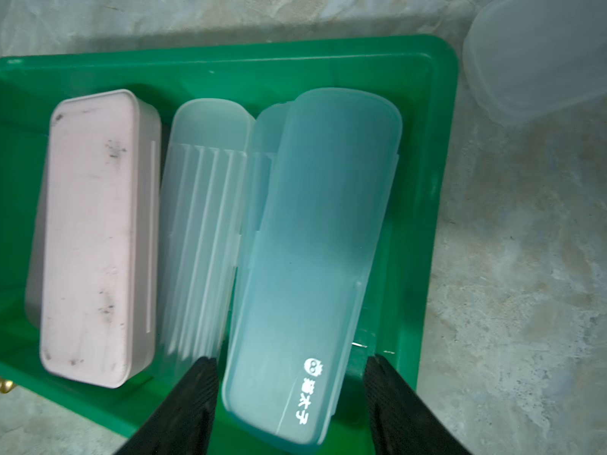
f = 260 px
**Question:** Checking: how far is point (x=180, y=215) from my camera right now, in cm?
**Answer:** It's roughly 20.1 cm from the lens.

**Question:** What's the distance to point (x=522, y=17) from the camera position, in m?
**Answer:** It's roughly 0.182 m from the lens.

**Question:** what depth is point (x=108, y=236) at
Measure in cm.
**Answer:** 17.6 cm, roughly.

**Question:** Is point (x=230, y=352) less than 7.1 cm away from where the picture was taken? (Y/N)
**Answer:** N

